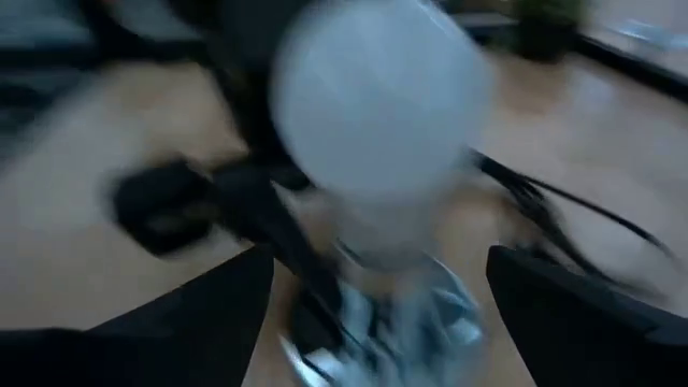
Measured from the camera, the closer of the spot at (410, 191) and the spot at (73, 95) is the spot at (410, 191).
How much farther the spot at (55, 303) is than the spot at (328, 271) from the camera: 4.6 centimeters.
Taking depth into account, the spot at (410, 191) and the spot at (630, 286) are 19.6 centimeters apart.
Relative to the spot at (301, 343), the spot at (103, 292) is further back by 3.7 centimeters.
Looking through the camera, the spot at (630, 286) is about 20.3 centimeters away.
